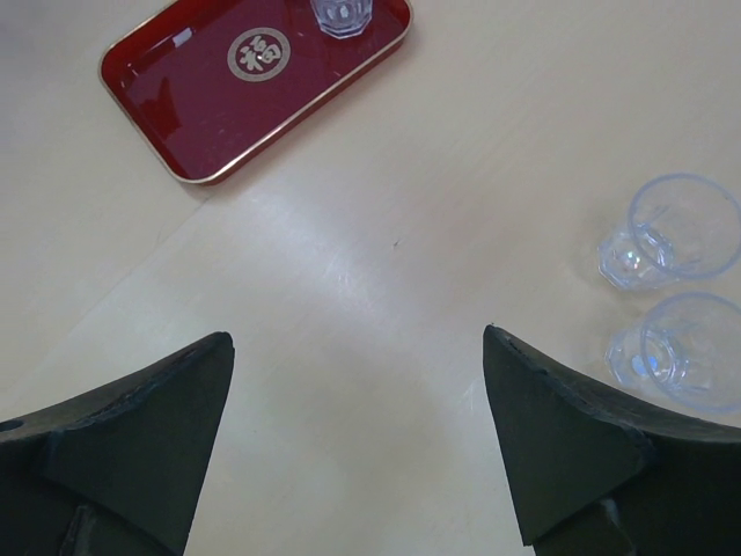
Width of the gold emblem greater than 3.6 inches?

no

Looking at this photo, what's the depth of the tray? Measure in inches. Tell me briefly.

About 15.4 inches from the camera.

